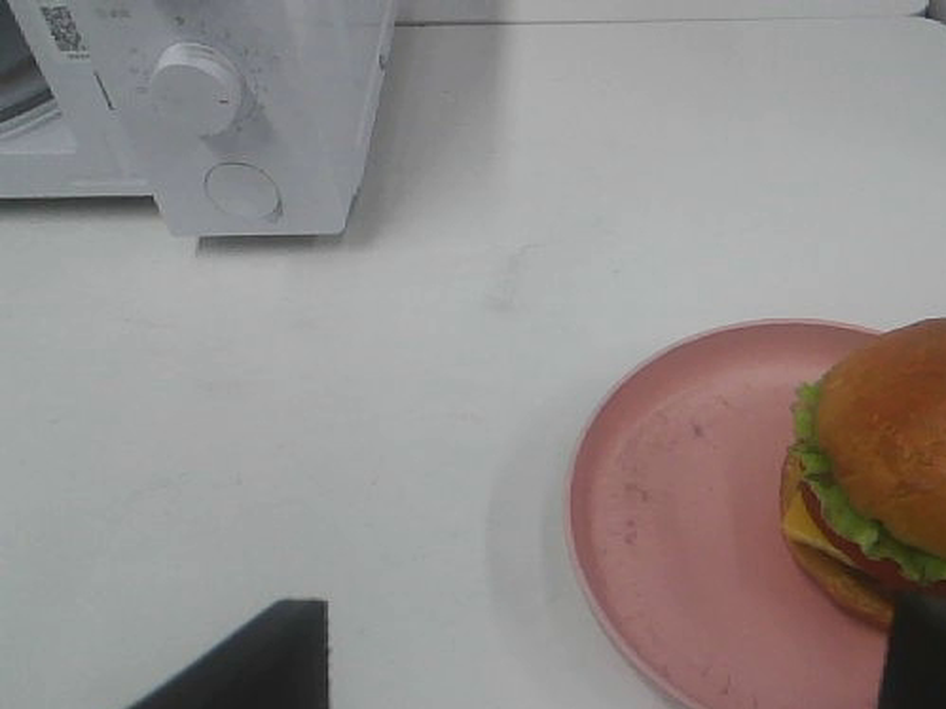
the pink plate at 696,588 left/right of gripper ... right
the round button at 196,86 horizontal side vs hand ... left
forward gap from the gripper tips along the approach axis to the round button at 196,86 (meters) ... 0.350
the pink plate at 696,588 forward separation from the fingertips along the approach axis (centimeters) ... 22.8
